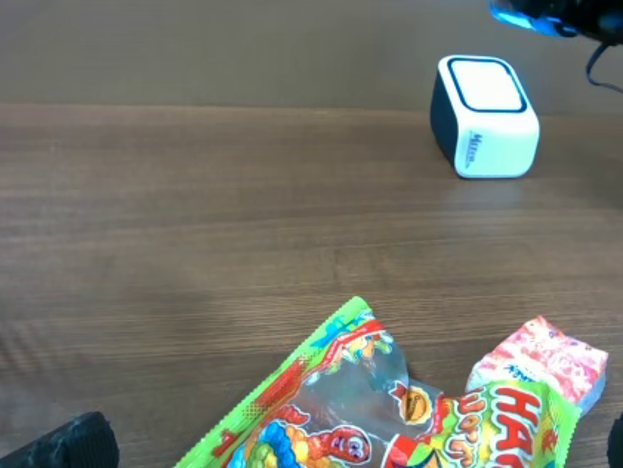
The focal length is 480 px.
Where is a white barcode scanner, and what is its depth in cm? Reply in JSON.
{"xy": [484, 120], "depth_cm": 46.6}
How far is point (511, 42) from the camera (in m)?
0.585
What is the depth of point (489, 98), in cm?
48.3
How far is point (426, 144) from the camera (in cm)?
54.6
